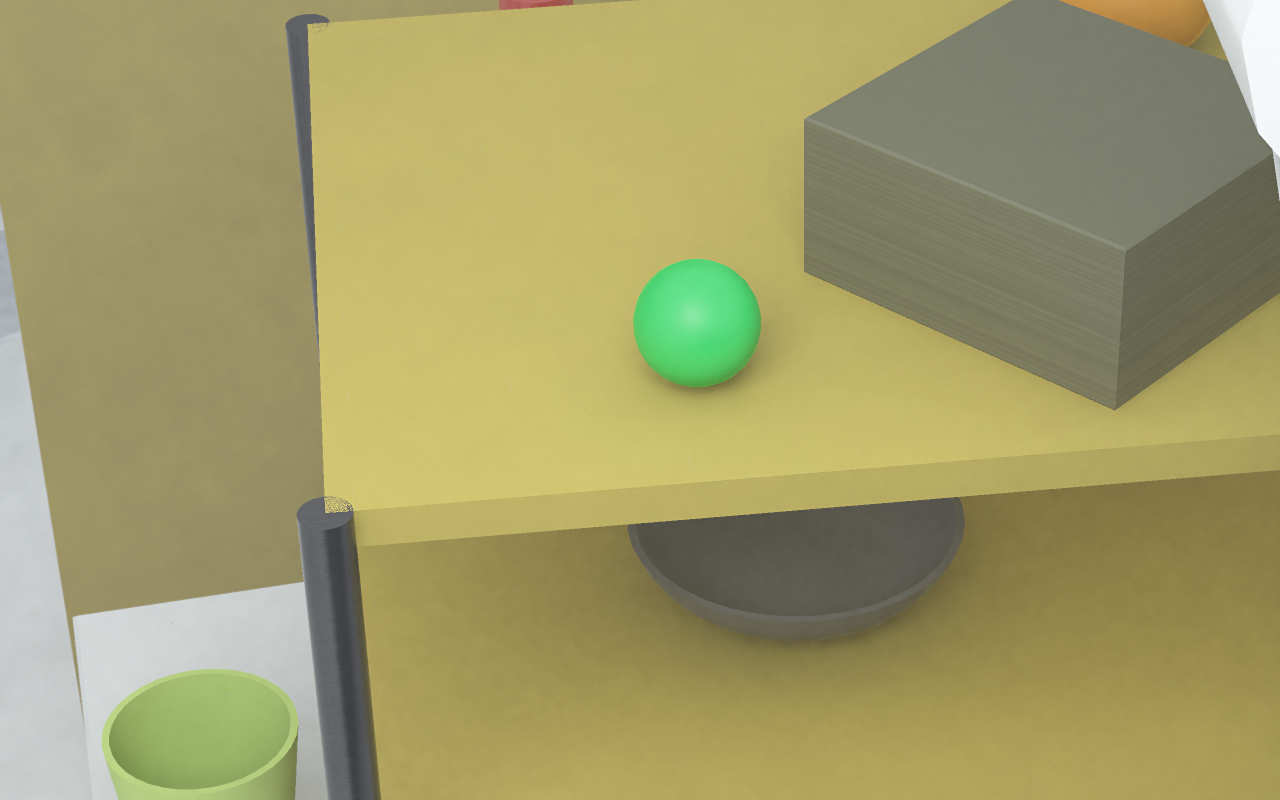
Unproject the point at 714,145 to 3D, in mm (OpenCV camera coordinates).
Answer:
(26, -89, 1136)

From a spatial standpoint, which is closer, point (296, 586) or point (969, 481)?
point (969, 481)

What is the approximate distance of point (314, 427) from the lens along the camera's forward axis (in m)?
1.740

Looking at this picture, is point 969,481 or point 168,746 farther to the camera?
point 168,746

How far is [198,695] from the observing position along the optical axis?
1285mm

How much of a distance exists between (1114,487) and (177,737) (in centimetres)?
38.4

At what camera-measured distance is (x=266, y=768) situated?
1.232 metres

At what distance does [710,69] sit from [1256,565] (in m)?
0.271

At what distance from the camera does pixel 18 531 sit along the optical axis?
261.3cm

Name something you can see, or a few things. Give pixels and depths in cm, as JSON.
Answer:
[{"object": "ball", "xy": [697, 323], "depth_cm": 98.2}]

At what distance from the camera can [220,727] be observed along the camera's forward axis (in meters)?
1.292

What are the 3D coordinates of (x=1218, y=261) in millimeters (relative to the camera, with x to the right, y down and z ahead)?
(180, -43, 1004)

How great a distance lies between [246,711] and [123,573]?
49.8 cm

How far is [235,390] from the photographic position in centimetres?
171.7

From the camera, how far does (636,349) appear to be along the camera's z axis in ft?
3.371

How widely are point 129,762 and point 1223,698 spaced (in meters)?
0.431

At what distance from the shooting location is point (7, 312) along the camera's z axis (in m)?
2.878

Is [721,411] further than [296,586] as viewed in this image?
No
